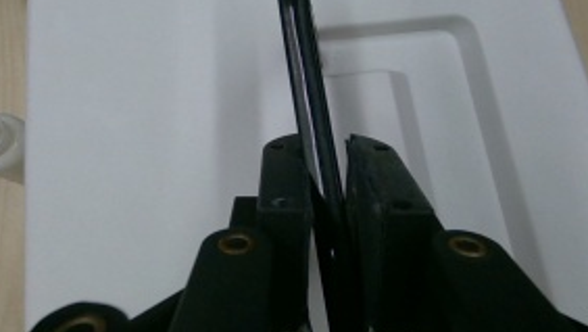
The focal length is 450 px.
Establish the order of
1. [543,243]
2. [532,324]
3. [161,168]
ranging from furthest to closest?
1. [543,243]
2. [161,168]
3. [532,324]

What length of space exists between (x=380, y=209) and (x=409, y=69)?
0.260 ft

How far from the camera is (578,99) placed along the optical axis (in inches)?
5.70

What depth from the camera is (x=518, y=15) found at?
0.474ft

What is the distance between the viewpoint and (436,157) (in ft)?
0.45

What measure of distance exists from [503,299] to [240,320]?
0.03 meters

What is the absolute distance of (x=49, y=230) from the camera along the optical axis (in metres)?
0.10

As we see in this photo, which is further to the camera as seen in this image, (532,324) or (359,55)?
(359,55)

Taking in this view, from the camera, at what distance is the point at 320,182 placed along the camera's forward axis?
89 mm

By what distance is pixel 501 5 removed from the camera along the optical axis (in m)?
0.14

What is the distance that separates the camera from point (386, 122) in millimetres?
132

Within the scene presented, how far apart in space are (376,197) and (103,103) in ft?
0.27

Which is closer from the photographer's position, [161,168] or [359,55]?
[161,168]

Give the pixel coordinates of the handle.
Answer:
(309, 107)

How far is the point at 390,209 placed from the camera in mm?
72

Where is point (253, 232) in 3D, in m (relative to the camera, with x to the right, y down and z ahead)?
(-0.006, 0.010, 0.072)

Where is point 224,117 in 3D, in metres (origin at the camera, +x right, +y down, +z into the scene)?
(-0.019, -0.013, 0.122)
